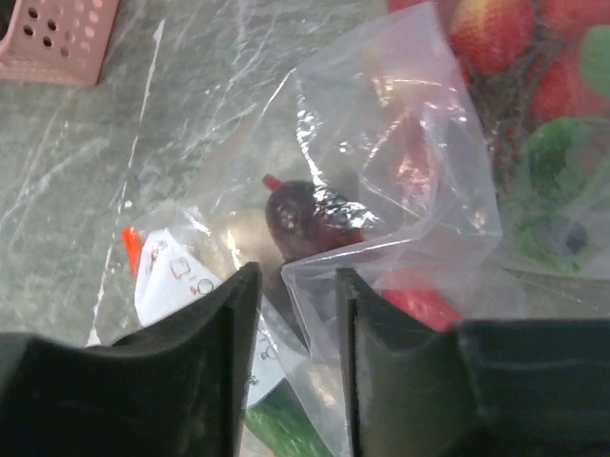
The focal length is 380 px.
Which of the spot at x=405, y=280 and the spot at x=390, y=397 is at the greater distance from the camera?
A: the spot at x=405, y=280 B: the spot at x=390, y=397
A

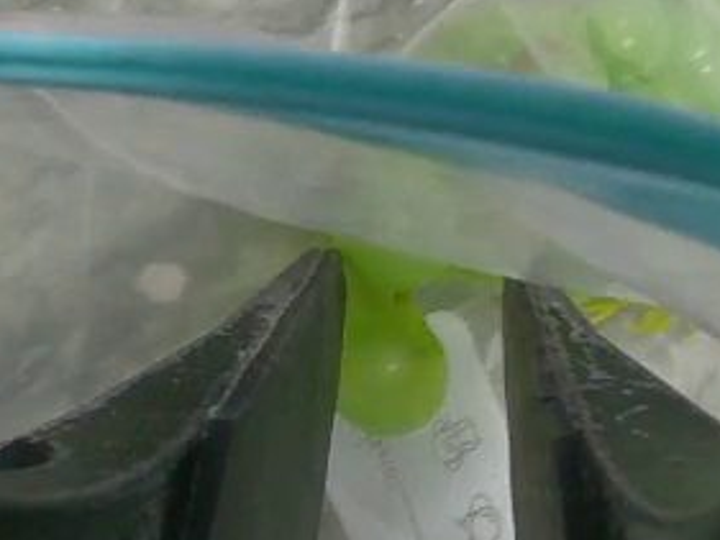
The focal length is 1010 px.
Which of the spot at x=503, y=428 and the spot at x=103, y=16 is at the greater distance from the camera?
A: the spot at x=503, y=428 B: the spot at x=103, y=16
A

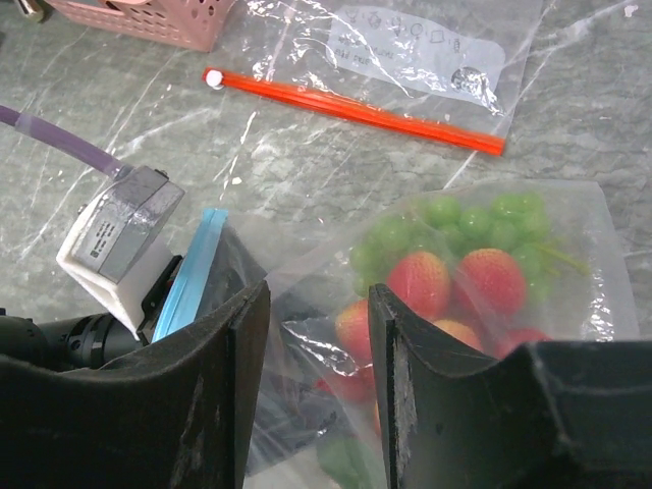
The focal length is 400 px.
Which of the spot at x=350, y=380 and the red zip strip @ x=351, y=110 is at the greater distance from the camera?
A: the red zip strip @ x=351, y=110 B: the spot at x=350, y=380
A

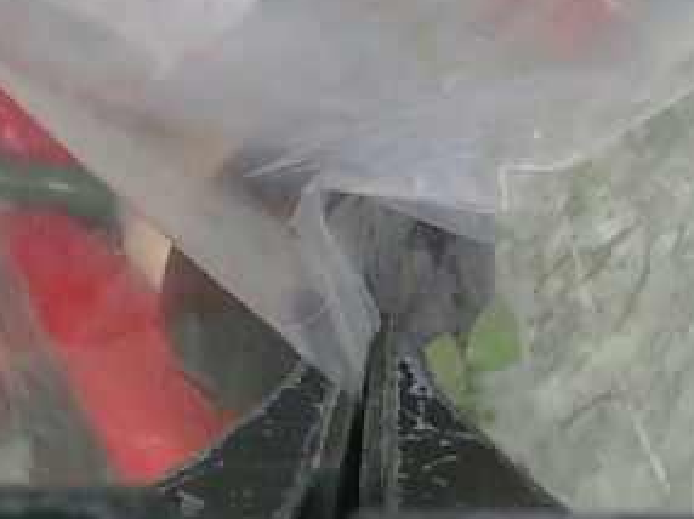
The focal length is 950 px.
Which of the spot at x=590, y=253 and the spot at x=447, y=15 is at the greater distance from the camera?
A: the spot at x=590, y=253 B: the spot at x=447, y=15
A

